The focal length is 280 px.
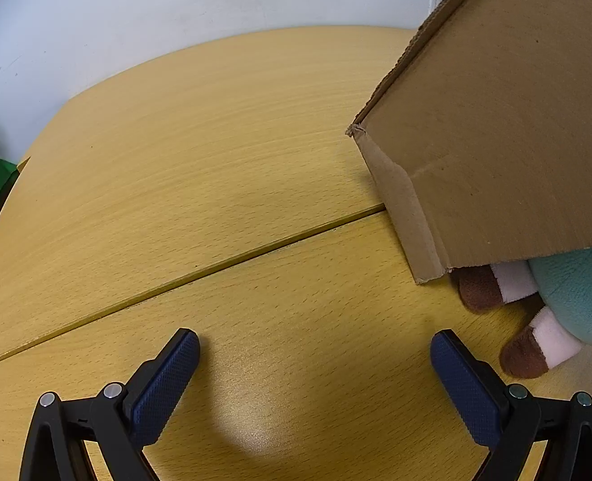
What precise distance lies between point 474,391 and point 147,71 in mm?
694

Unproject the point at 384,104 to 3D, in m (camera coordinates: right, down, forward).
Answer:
(0.039, -0.062, 0.110)

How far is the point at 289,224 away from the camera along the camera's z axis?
0.499ft

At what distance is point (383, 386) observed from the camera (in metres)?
0.098

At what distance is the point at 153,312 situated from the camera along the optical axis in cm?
12.3

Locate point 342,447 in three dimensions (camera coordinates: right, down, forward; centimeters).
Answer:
(1.6, 8.0, 8.4)

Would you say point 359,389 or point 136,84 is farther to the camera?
point 136,84

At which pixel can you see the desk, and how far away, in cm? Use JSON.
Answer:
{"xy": [212, 193], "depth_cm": 17.2}

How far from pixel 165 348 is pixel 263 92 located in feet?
0.902

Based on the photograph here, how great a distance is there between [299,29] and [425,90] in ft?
2.485

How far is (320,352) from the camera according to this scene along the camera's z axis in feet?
0.358

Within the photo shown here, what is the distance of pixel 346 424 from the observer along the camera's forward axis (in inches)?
3.53

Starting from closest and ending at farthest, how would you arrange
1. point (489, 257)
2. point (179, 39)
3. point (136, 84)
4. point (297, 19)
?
point (489, 257), point (136, 84), point (179, 39), point (297, 19)

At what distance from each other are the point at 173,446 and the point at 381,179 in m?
0.158

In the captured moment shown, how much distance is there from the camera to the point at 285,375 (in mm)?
103

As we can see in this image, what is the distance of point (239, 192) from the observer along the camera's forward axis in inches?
6.71

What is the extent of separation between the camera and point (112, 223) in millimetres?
163

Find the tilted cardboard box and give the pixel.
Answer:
[527, 130]

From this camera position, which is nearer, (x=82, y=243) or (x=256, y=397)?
(x=256, y=397)
